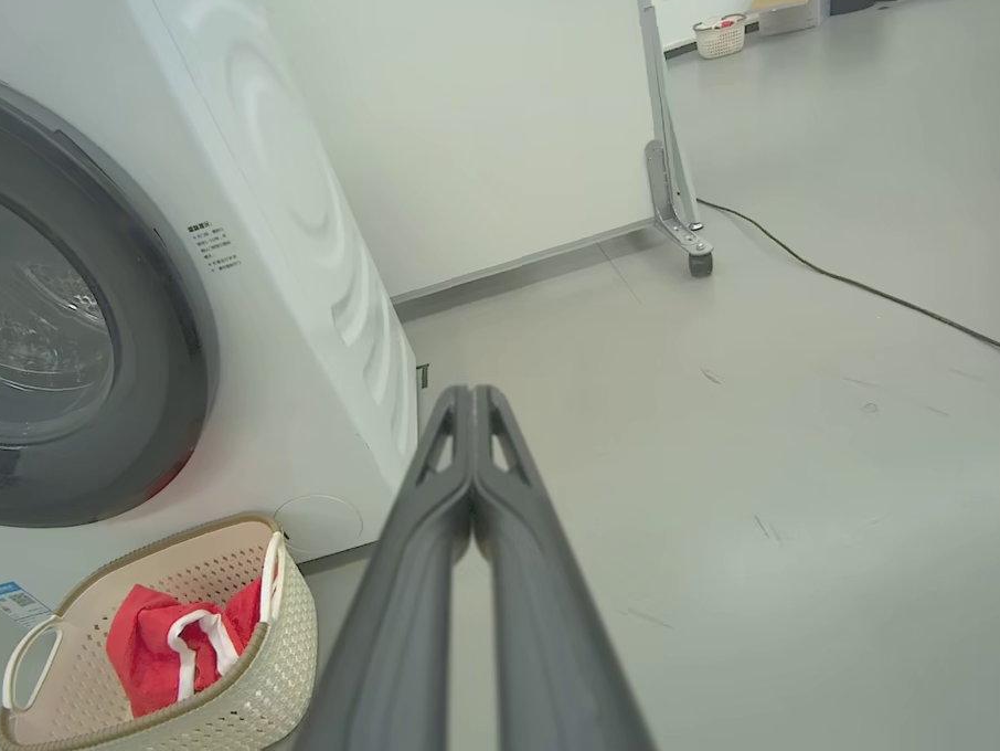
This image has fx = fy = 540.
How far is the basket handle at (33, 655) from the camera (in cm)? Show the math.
Physical span ≈ 10.6 cm
Edges: (6, 709), (53, 616)
Apparent span = √((53 - 6)² + (709 - 616)²) = 104 px
Depth = focal length × physical span / apparent span = 540 × 10.6 / 104 = 55.0 cm
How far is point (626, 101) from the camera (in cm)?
98.7
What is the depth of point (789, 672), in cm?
46.4
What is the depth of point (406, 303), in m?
1.31
